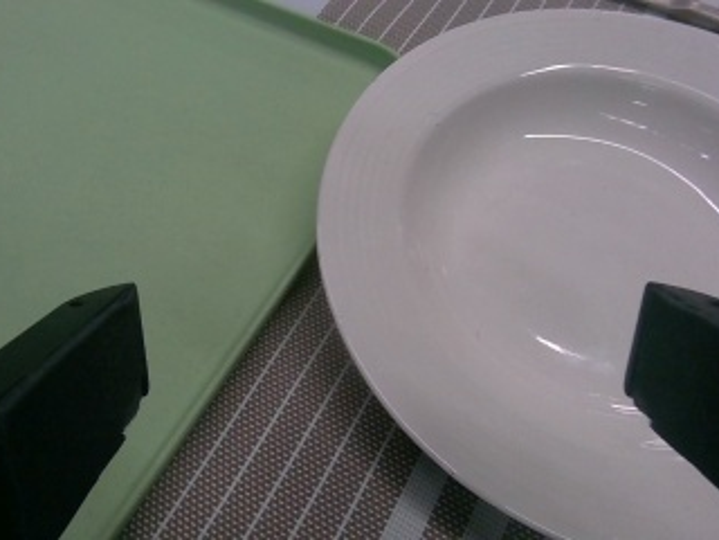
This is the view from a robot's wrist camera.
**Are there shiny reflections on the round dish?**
Yes, there are.

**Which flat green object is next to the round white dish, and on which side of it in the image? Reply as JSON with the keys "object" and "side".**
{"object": "tray", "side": "left"}

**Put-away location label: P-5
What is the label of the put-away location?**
P-5

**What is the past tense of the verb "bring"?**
Brought

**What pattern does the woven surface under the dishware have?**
Light stripes

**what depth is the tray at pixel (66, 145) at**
22.5 cm or so.

